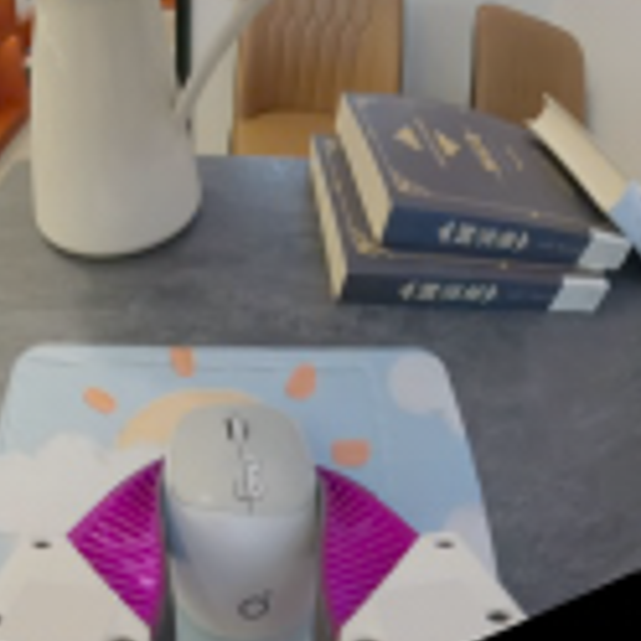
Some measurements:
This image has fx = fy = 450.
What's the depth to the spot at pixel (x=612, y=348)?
Approx. 31.7 centimetres.
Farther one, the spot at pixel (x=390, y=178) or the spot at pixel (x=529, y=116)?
The spot at pixel (x=529, y=116).
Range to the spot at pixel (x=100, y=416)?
Approx. 21.1 centimetres.
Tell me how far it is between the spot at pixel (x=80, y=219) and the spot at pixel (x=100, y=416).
Approx. 13.1 centimetres.
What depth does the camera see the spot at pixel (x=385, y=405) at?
Approx. 24.8 centimetres.
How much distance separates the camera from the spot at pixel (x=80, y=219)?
Approx. 25.6 centimetres.
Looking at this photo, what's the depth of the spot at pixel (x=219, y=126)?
Approx. 126.3 centimetres.
